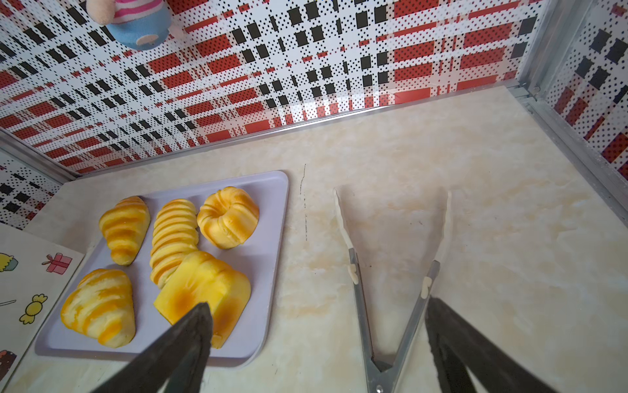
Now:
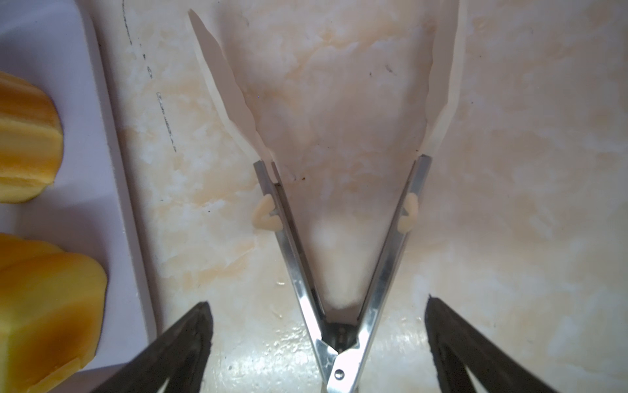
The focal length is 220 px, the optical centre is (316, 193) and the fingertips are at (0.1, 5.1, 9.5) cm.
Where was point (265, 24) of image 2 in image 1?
[361, 196]
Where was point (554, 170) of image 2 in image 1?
[523, 290]
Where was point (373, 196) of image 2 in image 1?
[409, 284]
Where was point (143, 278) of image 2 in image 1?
[271, 300]
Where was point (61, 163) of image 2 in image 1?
[250, 235]
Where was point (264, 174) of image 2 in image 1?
[353, 255]
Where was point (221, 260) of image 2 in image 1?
[314, 303]
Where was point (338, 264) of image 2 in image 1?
[385, 322]
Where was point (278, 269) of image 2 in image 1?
[347, 316]
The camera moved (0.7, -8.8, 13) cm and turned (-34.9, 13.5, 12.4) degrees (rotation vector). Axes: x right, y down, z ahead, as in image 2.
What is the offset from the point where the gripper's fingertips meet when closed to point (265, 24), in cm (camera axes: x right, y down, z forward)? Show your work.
Same point in image 1: (361, 196)
Lens distortion: small
Corrected for the turn = (361, 196) rotated by (34.9, -13.5, -12.4) degrees = (294, 40)
Parallax in x = 294 - 265 = 29 px
Pixels from centre = 294 - 316 = -22 px
Depth = (focal length * move right - pixels from centre * move ahead) / parallax = (220 * 0.7 - (-22) * 13) / 29 = (154 - (-286)) / 29 = 440 / 29 = 15.2 cm
Right of the camera ≈ -3.5 cm
Down from the camera ≈ -10.9 cm
From the fingertips = (right, down, depth) - fingertips = (-3.5, -10.9, 15.2) - (0.1, 5.1, 9.5) = (-3.6, -16.0, 5.7) cm
Between the fingers? no
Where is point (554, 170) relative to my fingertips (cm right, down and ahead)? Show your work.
Same point in image 1: (523, 290)
Lens distortion: small
Corrected for the turn = (523, 290) rotated by (34.9, -13.5, -12.4) degrees = (439, 113)
Parallax in x = 439 - 554 = -115 px
Pixels from centre = 439 - 316 = 123 px
Depth = (focal length * move right - pixels from centre * move ahead) / parallax = (220 * 0.7 - 123 * 13) / (-115) = (154 - 1599) / (-115) = -1445 / (-115) = 12.6 cm
Right of the camera = (x - centre x) * depth / focal length = (554 - 316) * 12.6 / 220 = 13.6 cm
Down from the camera = (y - centre y) * depth / focal length = (170 - 193) * 12.6 / 220 = -1.3 cm
From the fingertips = (right, down, depth) - fingertips = (13.6, -1.3, 12.6) - (0.1, 5.1, 9.5) = (13.5, -6.4, 3.1) cm
Between the fingers? no
